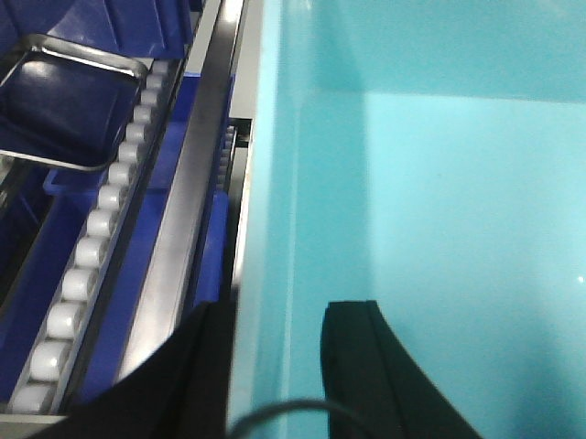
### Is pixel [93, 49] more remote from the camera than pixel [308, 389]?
yes

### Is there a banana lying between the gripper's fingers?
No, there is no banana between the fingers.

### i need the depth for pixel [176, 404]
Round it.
approximately 3 in

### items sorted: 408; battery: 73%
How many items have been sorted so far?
408 items

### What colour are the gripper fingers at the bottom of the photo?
Black

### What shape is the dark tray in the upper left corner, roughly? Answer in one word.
Rectangular

